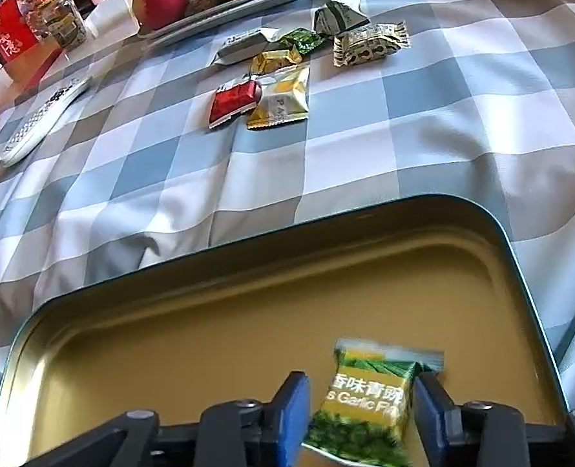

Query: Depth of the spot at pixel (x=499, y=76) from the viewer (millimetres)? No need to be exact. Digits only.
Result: 328
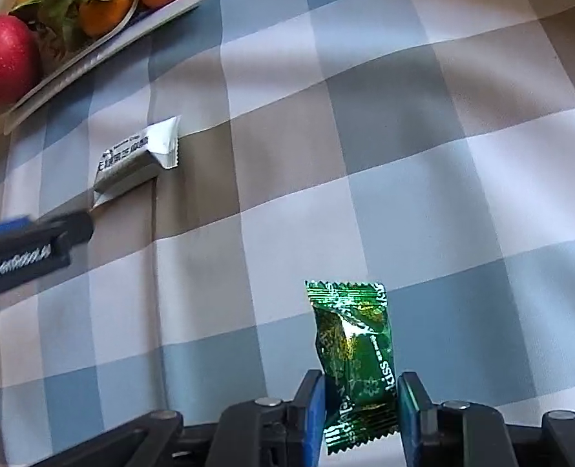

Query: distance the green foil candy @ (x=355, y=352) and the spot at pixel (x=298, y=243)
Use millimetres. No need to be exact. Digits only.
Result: 118
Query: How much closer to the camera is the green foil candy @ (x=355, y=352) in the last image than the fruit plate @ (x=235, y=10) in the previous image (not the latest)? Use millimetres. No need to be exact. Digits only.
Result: 427
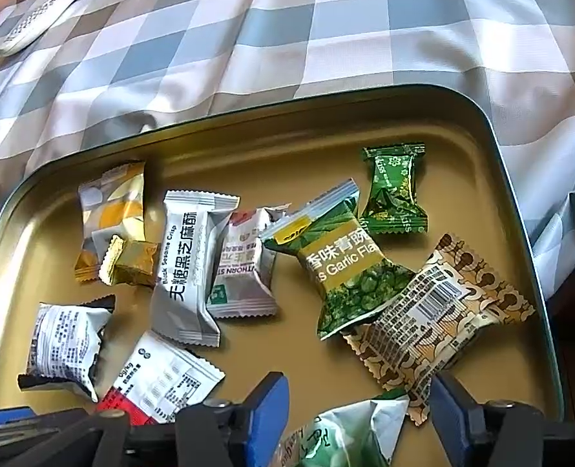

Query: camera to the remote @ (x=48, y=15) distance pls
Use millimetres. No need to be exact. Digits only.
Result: 546
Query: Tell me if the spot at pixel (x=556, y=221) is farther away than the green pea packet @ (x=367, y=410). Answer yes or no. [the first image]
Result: Yes.
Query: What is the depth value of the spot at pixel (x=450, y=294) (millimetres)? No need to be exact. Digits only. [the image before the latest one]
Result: 206
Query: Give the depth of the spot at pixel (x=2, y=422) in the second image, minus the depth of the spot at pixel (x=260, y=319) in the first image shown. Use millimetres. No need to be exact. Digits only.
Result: 65
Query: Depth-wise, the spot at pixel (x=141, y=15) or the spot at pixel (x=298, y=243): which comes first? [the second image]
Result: spot at pixel (x=298, y=243)
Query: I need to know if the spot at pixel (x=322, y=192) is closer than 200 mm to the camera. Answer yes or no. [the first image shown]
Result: No.
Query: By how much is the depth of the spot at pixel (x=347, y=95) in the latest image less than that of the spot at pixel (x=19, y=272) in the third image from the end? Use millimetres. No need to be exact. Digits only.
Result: 155
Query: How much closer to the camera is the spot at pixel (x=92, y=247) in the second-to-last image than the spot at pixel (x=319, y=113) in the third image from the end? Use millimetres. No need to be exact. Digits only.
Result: 61
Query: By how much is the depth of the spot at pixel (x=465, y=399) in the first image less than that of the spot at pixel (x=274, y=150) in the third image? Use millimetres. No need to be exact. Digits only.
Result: 91
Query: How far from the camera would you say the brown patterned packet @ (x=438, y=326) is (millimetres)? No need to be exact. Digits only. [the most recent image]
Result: 182
